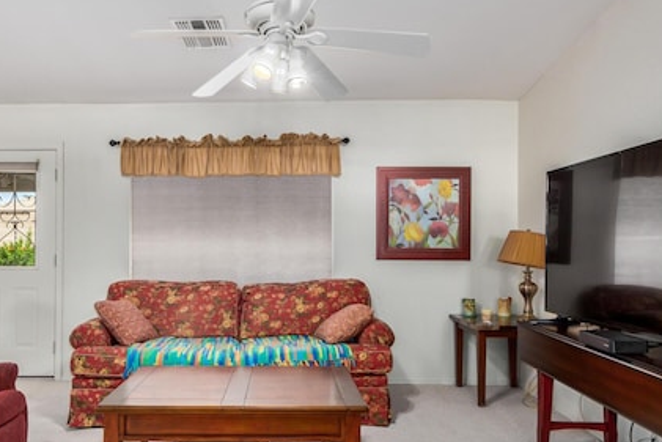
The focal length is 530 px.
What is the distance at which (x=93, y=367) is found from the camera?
325 cm

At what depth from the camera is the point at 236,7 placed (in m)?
2.82

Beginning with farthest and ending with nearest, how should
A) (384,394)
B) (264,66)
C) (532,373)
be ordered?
(532,373)
(384,394)
(264,66)

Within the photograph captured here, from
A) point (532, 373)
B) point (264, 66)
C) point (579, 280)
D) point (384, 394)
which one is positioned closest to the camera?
point (264, 66)

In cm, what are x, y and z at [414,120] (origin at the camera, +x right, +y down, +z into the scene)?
(70, -86, 466)

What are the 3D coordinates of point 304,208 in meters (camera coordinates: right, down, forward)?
(-0.24, -0.11, 4.54)

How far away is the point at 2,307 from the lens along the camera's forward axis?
4324 millimetres

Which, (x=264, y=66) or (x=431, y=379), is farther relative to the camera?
(x=431, y=379)

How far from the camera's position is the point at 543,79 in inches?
163

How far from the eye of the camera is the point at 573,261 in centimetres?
297

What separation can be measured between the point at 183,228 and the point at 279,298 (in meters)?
1.06

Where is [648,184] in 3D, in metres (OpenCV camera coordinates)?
(1.32, -0.15, 2.37)

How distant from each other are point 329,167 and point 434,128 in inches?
38.5

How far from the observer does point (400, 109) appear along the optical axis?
4661 mm

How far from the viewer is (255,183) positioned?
4508 mm

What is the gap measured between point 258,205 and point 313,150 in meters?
0.66

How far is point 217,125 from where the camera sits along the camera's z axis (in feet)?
14.9

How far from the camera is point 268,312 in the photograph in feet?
13.3

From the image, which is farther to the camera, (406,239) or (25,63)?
(406,239)

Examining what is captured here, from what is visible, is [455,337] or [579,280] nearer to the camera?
[579,280]

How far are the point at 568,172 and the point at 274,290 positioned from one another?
2.24 metres

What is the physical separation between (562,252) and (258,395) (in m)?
1.86

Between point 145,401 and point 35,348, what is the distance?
8.85 feet
